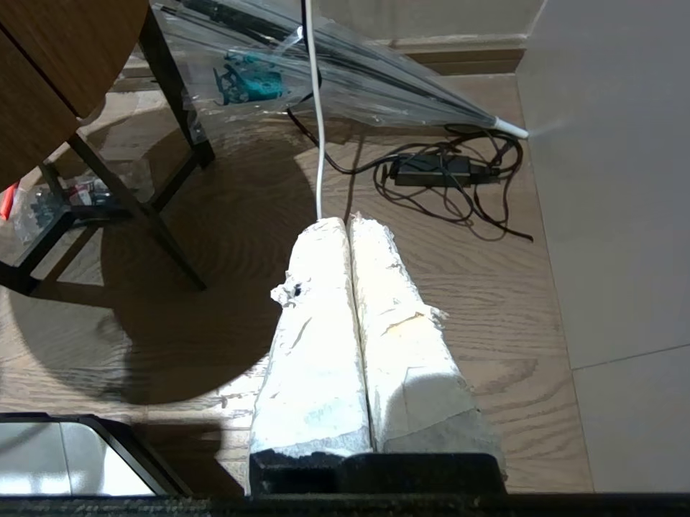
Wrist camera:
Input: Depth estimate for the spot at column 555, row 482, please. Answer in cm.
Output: Its depth is about 60.5 cm.
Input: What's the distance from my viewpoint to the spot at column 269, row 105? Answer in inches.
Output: I'd say 25.9 in.
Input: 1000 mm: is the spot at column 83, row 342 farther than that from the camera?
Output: No
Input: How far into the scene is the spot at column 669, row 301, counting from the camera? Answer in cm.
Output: The camera is 44.9 cm from the spot at column 669, row 301.
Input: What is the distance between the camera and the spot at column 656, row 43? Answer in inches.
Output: Its depth is about 17.9 in.
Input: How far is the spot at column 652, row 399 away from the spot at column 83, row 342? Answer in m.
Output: The distance is about 0.719 m.
